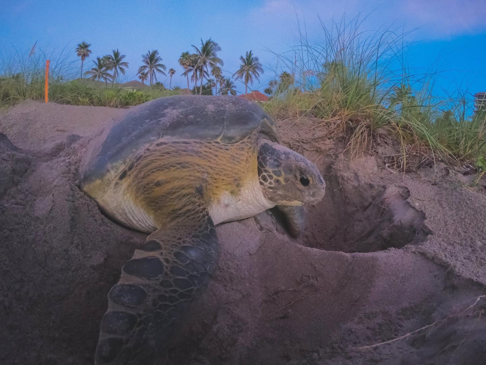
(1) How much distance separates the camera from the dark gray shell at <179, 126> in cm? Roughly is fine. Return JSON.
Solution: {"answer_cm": 118}
